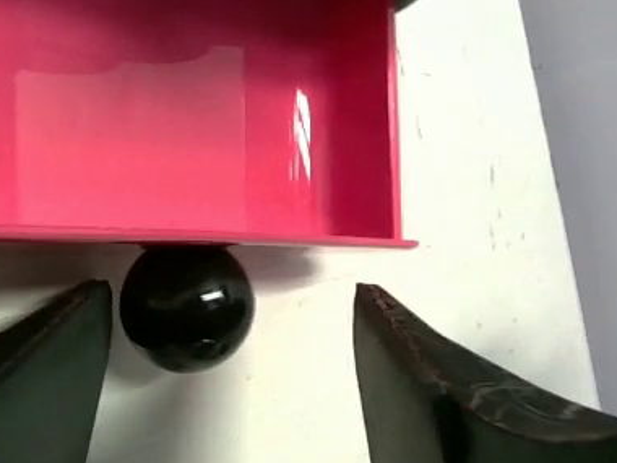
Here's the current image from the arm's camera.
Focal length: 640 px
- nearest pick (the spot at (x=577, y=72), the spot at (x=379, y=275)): The spot at (x=379, y=275)
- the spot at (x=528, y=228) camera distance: 47.0 centimetres
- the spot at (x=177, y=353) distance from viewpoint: 13.7 centimetres
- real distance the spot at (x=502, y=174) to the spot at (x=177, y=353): 34.7 centimetres
